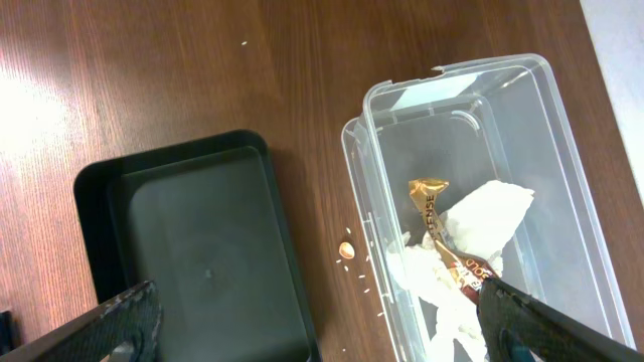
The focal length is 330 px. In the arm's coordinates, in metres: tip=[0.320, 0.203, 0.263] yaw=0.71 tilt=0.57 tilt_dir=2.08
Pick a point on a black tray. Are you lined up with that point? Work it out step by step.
Black tray: at (179, 206)
Where the gripper would land: (290, 238)
Error right in the picture ≈ -0.120 m
Error up in the picture ≈ 0.032 m
Picture right, in the arm's axes = (cos(yaw), sin(yaw)) = (cos(0.71), sin(0.71)) = (0.758, 0.652)
Picture up, in the arm's axes = (-sin(yaw), cos(yaw)) = (-0.652, 0.758)
Move = error right · picture right + error up · picture up = -0.120 · (0.758, 0.652) + 0.032 · (-0.652, 0.758) = (-0.112, -0.054) m
Target = tip + move = (0.320, 0.203) + (-0.112, -0.054) = (0.208, 0.149) m
Length of the move = √((-0.112)² + (-0.054)²) = 0.124 m
Lined up (within 0.02 m)? 0.124 ≥ 0.02, so no
